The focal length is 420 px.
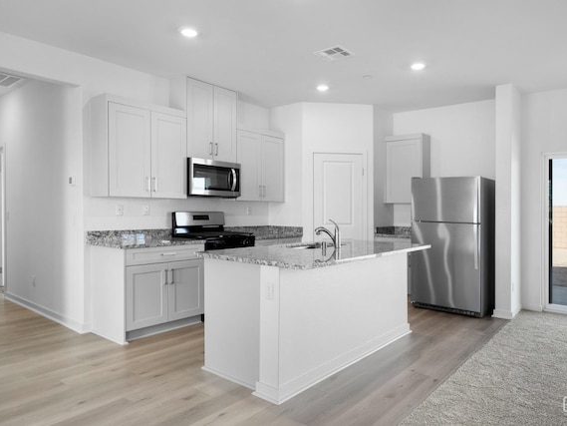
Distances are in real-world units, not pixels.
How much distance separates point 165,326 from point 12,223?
279 centimetres

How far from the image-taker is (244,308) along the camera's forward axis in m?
2.82

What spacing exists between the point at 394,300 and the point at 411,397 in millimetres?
1235

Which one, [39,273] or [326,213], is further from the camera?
[326,213]

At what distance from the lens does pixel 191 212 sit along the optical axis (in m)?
4.85

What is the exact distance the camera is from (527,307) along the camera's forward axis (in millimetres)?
5070

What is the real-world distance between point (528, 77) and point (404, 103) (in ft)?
4.89

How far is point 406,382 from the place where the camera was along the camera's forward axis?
289 cm

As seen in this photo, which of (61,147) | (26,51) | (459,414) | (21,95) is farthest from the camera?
(21,95)

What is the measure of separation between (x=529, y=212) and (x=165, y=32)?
449 cm

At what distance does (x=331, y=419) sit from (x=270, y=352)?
0.52 m

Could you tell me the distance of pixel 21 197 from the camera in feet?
16.6

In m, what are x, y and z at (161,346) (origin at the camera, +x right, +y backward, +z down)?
(-1.04, -3.59, 1.14)

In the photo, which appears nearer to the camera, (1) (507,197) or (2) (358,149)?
(1) (507,197)

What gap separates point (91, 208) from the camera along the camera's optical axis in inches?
157

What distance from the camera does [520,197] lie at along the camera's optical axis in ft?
16.6

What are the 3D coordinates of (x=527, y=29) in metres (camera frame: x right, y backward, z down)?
(1.88, -3.24, -1.41)

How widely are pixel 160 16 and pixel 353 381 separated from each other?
292 cm

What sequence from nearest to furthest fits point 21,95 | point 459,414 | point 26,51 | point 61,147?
point 459,414 < point 26,51 < point 61,147 < point 21,95

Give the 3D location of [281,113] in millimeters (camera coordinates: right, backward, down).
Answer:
(-28, -5789, -1369)

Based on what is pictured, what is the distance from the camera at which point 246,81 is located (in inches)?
183

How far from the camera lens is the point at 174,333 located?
3.95 m

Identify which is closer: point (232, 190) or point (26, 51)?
point (26, 51)
